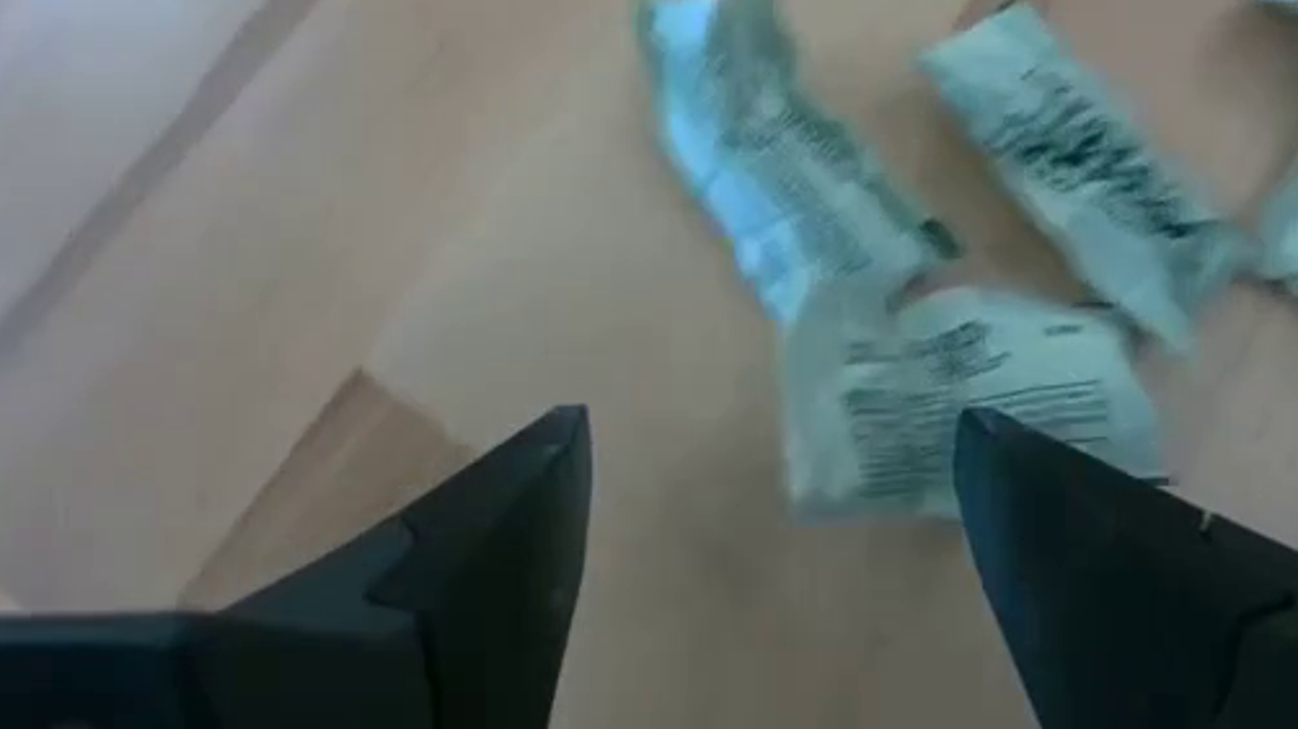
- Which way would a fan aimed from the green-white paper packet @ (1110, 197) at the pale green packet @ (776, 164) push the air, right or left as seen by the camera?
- Left
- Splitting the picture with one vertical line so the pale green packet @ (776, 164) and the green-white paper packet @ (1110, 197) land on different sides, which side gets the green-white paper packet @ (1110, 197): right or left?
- Right
